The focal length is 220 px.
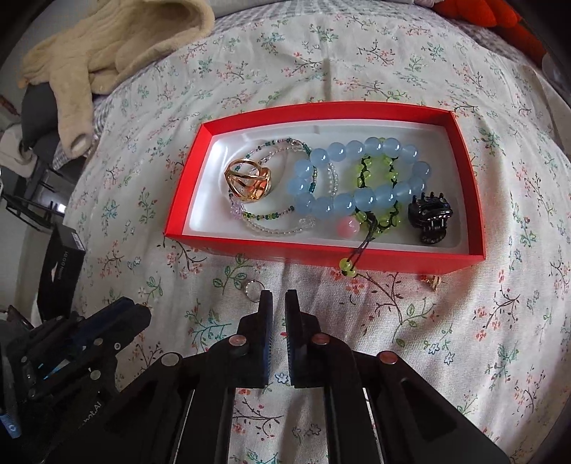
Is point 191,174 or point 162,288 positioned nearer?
point 191,174

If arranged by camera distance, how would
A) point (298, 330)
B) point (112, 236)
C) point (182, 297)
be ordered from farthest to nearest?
point (112, 236) → point (182, 297) → point (298, 330)

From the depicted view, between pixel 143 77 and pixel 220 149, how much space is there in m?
0.44

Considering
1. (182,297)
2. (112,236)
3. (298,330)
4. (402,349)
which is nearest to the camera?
(298,330)

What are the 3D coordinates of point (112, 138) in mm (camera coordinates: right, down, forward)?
(-376, -232, 345)

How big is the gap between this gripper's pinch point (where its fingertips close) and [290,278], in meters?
0.03

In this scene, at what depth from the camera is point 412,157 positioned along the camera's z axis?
102 millimetres

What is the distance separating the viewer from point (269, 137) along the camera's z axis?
0.481 feet

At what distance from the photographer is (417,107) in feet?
0.31

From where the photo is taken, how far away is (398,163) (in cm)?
10.9

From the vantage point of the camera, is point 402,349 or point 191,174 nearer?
point 402,349

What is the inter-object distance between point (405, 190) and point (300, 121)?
0.08 metres

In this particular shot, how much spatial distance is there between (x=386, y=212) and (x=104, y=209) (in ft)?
1.12

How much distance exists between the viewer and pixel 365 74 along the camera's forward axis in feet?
0.63

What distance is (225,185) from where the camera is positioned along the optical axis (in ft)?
0.50

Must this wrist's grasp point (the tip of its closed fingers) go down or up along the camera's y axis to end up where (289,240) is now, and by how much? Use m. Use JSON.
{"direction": "up", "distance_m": 0.037}

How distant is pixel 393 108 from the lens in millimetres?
102

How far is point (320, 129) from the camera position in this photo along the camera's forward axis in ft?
0.43

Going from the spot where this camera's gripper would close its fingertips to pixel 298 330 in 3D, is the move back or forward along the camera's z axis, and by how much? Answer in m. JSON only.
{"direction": "back", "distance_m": 0.043}

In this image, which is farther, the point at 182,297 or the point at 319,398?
the point at 182,297

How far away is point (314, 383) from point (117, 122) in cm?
63.8

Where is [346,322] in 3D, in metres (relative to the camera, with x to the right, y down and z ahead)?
(0.043, 0.051, 0.129)

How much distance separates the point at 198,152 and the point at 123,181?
184 millimetres

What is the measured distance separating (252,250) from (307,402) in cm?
11.1

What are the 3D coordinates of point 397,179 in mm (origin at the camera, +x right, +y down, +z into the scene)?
(67, -35, 108)

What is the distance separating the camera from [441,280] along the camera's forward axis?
117mm

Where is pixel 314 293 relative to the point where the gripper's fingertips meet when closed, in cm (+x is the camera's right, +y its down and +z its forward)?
(2.3, -0.1, 1.7)
